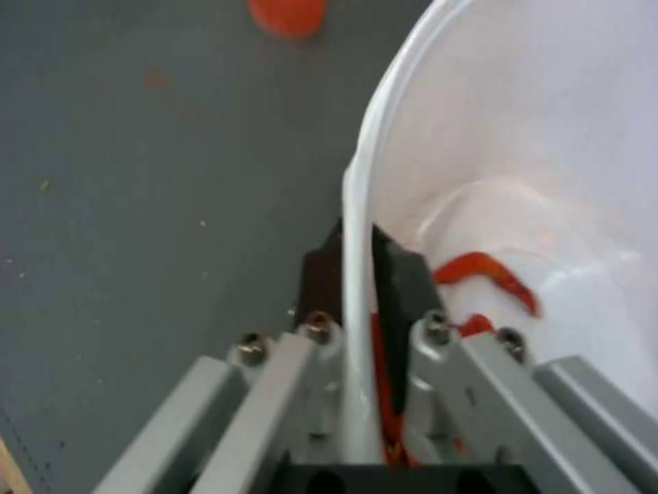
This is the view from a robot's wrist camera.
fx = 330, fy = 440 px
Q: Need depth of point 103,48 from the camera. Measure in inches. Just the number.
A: 7.8
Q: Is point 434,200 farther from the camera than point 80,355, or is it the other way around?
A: point 434,200
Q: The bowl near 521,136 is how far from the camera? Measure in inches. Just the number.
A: 7.0
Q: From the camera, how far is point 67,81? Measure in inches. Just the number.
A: 7.4
